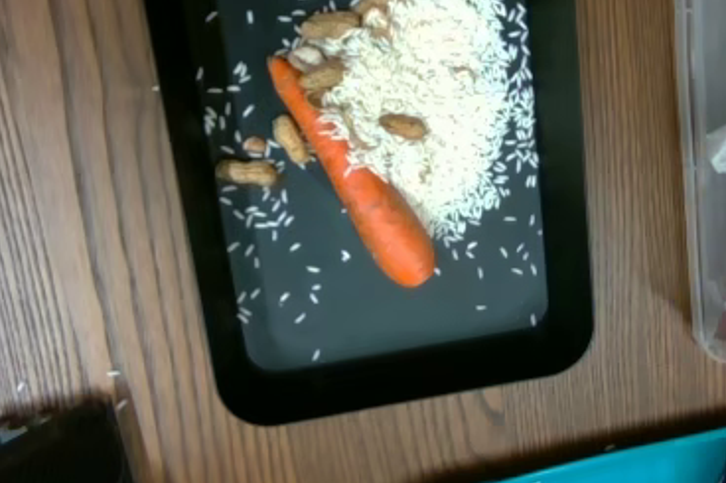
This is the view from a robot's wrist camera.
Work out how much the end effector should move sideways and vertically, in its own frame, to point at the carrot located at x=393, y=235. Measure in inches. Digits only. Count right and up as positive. [-0.6, -2.9]
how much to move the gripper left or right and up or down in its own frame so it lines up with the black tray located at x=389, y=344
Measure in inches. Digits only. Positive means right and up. [-0.7, -5.6]
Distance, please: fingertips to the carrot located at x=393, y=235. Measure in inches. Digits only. 8.6
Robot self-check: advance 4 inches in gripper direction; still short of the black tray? Yes
